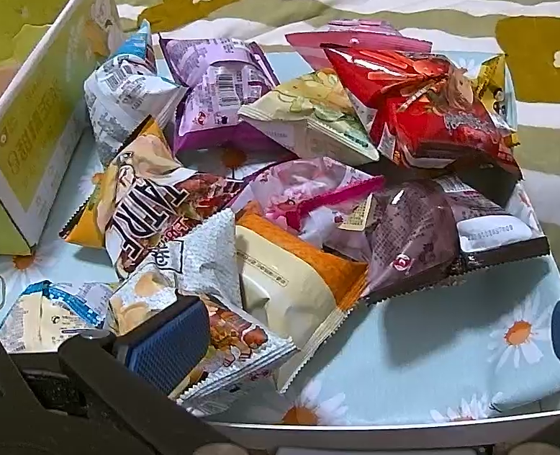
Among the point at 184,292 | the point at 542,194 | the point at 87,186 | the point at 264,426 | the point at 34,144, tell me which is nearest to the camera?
the point at 184,292

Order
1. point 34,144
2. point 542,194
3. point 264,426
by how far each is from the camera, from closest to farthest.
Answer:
point 264,426, point 34,144, point 542,194

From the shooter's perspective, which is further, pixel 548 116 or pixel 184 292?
pixel 548 116

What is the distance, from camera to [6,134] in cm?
36.6

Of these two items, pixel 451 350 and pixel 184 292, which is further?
pixel 451 350

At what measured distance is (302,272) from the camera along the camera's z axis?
32.6 cm

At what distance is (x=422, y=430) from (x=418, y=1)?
2.744ft

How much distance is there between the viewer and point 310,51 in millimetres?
441

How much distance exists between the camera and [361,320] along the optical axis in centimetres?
35.0

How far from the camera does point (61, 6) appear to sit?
0.553 metres

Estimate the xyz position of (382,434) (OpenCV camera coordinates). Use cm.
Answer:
(5.4, 11.8, 28.2)

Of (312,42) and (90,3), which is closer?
(312,42)

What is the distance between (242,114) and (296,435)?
23.5cm

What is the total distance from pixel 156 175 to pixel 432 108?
0.643 ft

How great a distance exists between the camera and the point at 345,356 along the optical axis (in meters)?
0.338

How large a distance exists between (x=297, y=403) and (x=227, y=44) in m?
0.287

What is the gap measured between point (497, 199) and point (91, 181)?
0.348 meters

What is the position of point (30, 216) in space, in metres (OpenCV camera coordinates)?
(-0.210, -0.005, 0.414)

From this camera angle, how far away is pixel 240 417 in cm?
31.1

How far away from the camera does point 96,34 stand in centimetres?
50.5

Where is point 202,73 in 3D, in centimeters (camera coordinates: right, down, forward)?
(-6.5, -12.2, 41.7)

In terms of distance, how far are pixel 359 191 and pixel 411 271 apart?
0.092 meters

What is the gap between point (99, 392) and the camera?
0.077 metres
